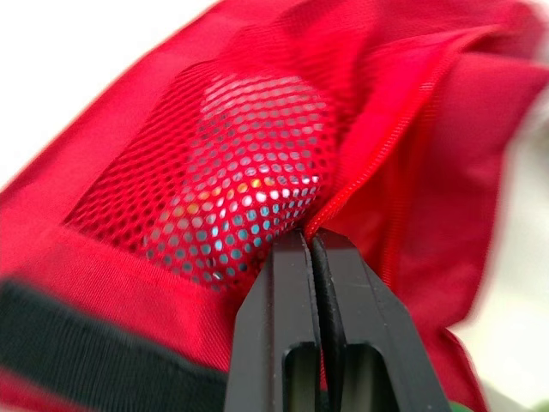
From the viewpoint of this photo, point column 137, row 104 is 13.5 cm away.
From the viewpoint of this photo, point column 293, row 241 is 8.1 cm away.
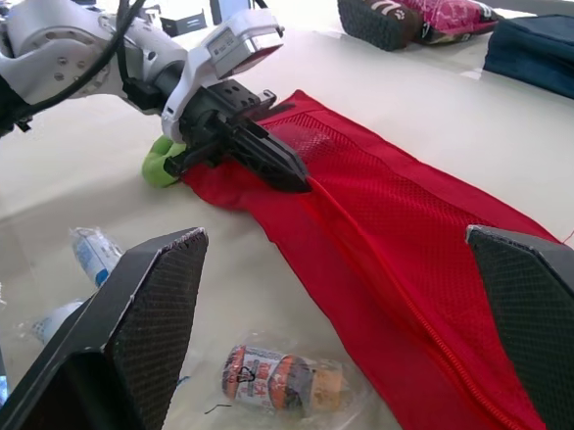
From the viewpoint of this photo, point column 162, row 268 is 7.4 cm away.
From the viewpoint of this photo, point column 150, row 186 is 37.7 cm away.
